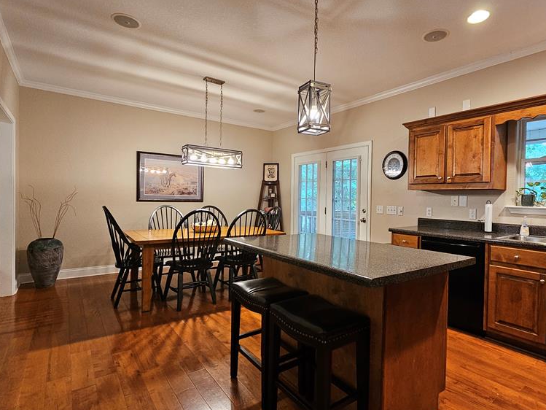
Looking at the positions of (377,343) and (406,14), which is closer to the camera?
(377,343)

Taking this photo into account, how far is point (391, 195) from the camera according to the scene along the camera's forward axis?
13.5 ft

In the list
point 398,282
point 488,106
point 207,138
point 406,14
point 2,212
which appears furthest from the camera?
point 207,138

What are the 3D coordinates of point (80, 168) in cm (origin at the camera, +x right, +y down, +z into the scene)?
(-266, -51, 482)

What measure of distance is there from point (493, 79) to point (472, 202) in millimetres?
1241

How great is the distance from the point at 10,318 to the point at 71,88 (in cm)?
298

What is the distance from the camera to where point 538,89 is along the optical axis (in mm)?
2776

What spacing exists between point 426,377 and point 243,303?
109 centimetres

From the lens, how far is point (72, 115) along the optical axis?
4.75 m

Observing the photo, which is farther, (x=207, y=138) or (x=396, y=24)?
(x=207, y=138)

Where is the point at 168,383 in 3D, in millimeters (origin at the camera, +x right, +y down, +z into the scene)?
(-655, 1139, 2154)

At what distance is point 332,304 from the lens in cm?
170

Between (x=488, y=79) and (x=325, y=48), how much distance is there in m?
1.69

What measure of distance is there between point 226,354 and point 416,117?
3293mm

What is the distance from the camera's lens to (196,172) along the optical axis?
5689 mm

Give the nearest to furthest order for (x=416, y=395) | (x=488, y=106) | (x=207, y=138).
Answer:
(x=416, y=395) < (x=488, y=106) < (x=207, y=138)

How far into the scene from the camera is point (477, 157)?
2.99 metres

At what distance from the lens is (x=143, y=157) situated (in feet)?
17.2

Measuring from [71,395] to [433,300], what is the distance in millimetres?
2157

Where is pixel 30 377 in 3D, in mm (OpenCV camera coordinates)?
(-1557, 1116, 2258)

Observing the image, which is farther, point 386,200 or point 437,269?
point 386,200

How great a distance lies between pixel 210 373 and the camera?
7.44ft

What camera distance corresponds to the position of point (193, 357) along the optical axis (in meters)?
2.49
